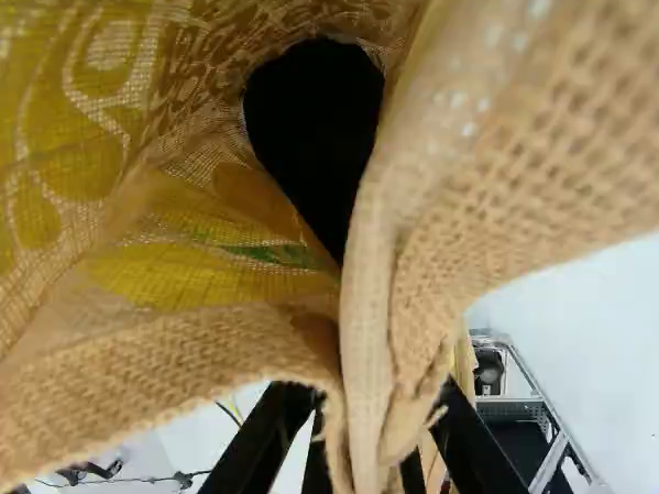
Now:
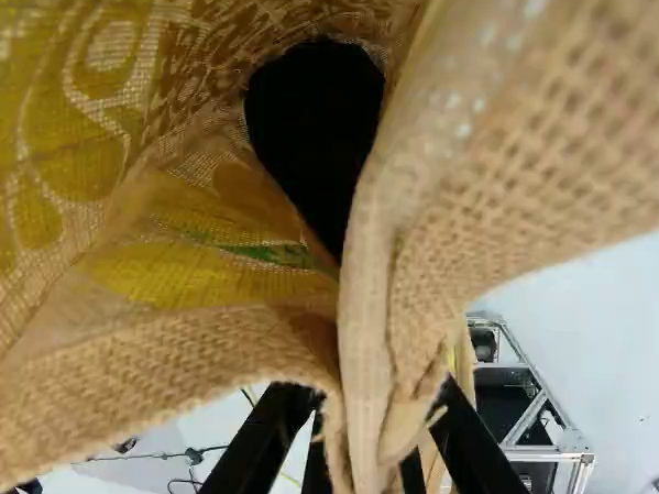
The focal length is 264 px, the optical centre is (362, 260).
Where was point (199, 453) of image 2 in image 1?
[188, 477]
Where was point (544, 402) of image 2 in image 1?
[564, 446]
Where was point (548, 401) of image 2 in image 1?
[568, 444]
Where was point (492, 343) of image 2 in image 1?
[499, 365]
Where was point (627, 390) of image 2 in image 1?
[640, 406]
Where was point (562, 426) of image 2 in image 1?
[587, 479]
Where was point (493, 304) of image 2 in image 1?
[499, 320]
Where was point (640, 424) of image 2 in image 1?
[652, 439]
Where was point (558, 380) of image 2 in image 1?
[569, 400]
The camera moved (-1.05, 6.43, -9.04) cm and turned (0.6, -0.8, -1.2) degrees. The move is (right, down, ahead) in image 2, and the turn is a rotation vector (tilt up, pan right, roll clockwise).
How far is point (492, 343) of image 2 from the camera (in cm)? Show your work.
In image 1: (499, 365)
Lens distortion: small
Without the rotation = (499, 365) rotated by (-0.6, 0.8, 1.2) degrees = (502, 372)
Shift in y = 372 − 343 = 29 px
Pixels from centre = 372 − 260 = 112 px
Depth = (focal length × move down − pixels from centre × move ahead) / shift = (264 × 6.43 − 112 × (-9.04)) / 29 = (1697.52 − (-1012.48)) / 29 = 2710 / 29 = 93.4 cm
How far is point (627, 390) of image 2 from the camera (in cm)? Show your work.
In image 1: (640, 406)
Lens distortion: too large to triangulate
Estimated depth ≈ 105.8 cm
